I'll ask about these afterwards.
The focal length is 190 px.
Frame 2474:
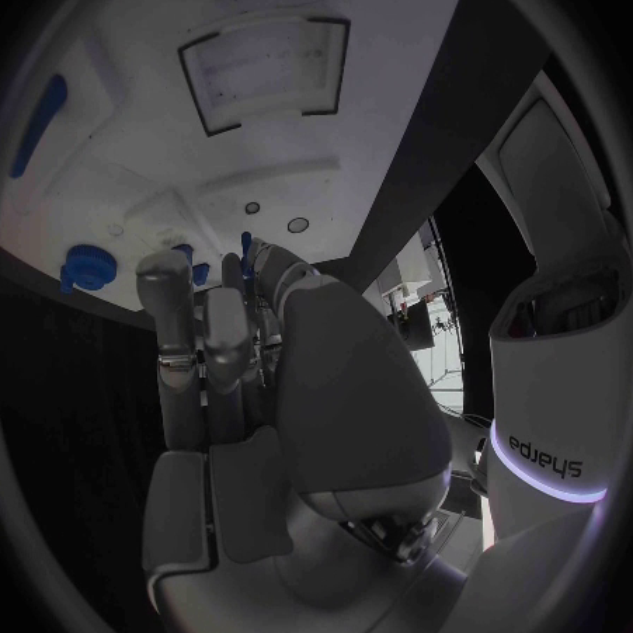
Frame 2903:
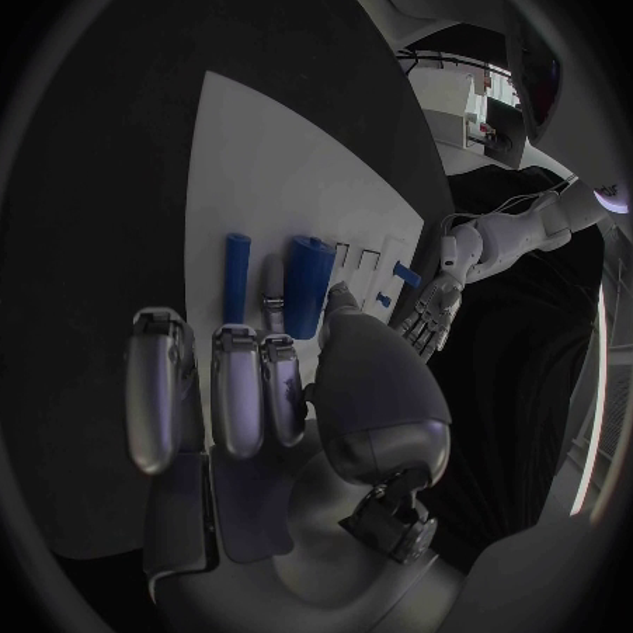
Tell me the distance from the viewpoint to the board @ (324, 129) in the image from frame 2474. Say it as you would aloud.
Ten centimetres
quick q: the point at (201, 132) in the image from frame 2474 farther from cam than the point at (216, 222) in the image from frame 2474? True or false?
False
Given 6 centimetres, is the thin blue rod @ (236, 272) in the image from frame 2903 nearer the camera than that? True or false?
False
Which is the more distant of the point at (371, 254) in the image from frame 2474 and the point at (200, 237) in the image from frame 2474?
The point at (371, 254) in the image from frame 2474
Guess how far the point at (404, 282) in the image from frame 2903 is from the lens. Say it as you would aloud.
Thirty-nine centimetres
